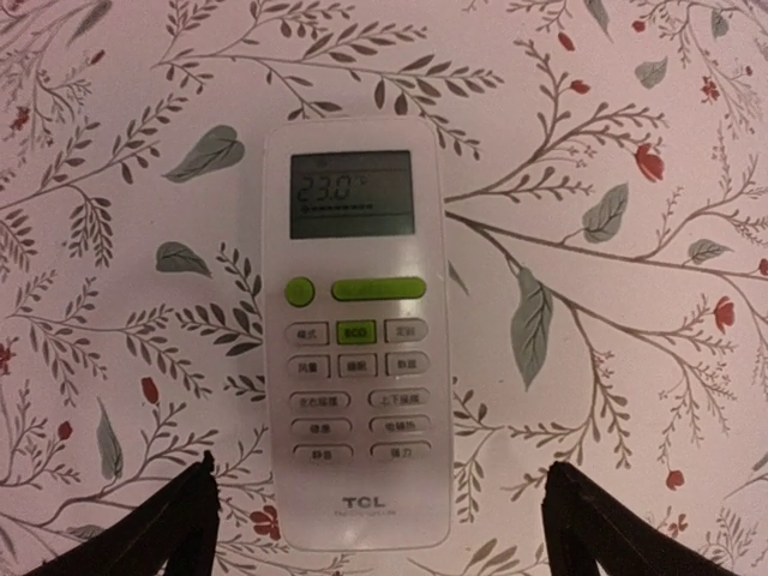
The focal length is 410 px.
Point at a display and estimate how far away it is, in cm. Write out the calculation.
Pixel: (348, 195)
Edge pixels: (290, 196), (411, 192)
Apparent span = √((411 − 290)² + (196 − 192)²) = 121 px
Actual span ≈ 3.6 cm
Distance from the camera = focal length × actual span ÷ apparent span = 410 × 3.6 ÷ 121 = 12.2 cm
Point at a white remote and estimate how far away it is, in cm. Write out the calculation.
Pixel: (355, 323)
Edge pixels: (265, 338), (446, 331)
Apparent span = √((446 − 265)² + (338 − 331)²) = 181 px
Actual span ≈ 5.2 cm
Distance from the camera = focal length × actual span ÷ apparent span = 410 × 5.2 ÷ 181 = 11.8 cm
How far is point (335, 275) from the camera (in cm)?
11.6
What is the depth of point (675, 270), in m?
0.14
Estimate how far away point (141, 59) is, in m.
0.14
